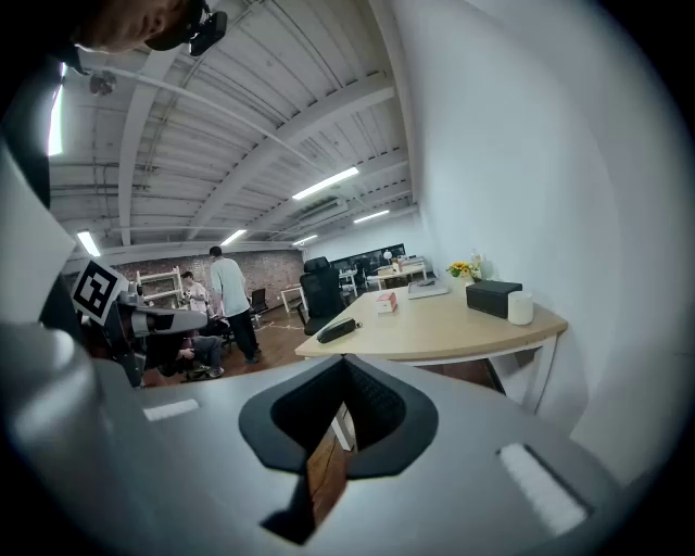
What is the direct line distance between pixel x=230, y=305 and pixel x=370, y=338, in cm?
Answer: ~222.4 cm
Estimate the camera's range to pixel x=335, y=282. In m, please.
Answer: Around 2.051 m.
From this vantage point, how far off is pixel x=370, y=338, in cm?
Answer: I'd say 62.6 cm.
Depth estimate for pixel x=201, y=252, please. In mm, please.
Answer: Close to 3770 mm.
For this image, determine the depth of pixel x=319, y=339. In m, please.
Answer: 0.664 m from the camera.
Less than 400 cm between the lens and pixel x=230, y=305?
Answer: Yes.
